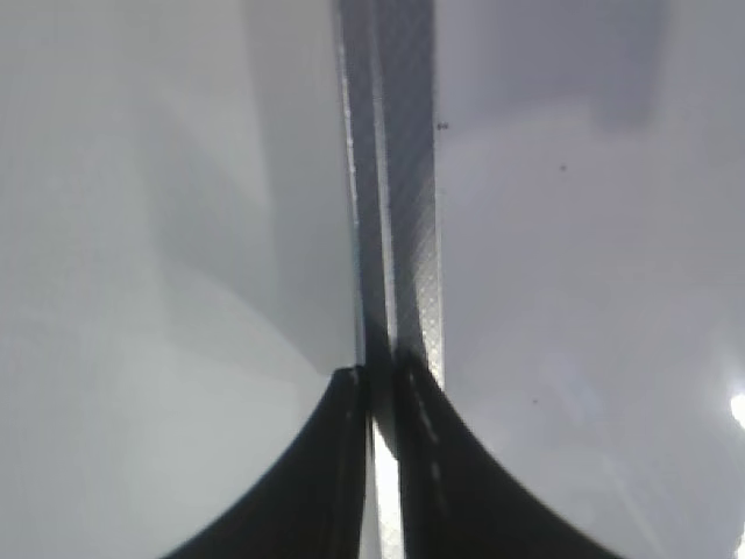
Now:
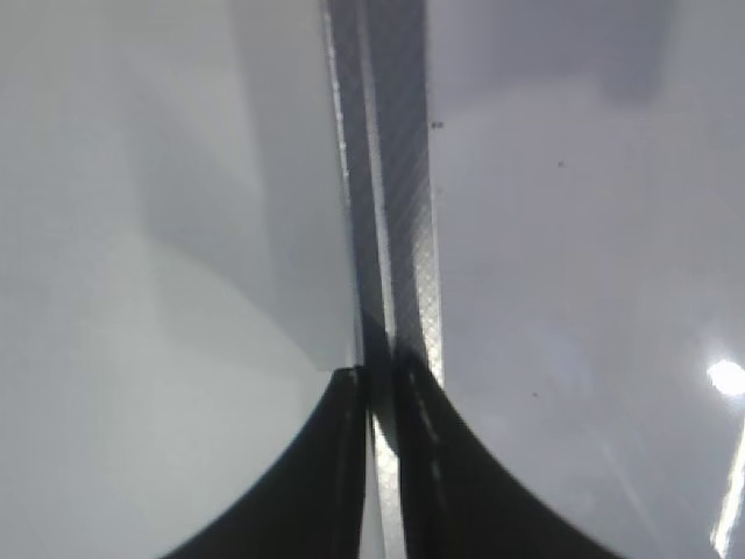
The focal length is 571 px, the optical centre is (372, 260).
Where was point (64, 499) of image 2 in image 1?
[75, 531]
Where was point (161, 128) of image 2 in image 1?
[174, 176]
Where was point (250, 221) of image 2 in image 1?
[258, 262]
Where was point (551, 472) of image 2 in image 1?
[553, 506]
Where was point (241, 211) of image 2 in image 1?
[249, 252]
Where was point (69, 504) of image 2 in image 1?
[79, 537]
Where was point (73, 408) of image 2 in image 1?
[86, 442]
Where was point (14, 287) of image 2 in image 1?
[32, 325]
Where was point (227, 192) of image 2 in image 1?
[236, 235]
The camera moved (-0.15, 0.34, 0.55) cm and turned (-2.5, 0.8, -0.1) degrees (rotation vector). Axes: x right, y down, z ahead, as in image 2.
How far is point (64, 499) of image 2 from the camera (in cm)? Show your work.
Match in image 1: (75, 531)
Lens distortion: small
With the camera's turn undone = (75, 531) rotated by (2.5, -0.8, 0.1) degrees = (70, 502)
Shift in x = 70 - 64 = 6 px, too small to triangulate
Estimated depth ≈ 15.8 cm
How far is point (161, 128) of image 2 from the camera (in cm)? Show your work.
Match in image 1: (174, 176)
Lens distortion: small
With the camera's turn undone = (174, 176) rotated by (2.5, -0.8, 0.1) degrees = (164, 150)
Shift in y = 150 - 128 = 22 px
Pixels from centre = 150 - 260 = -110 px
Depth = (focal length * move down - pixels from centre * move ahead) / shift = (571 * 0.34 - (-110) * 0.55) / 22 = (194.14 - (-60.5)) / 22 = 254.64 / 22 = 11.6 cm
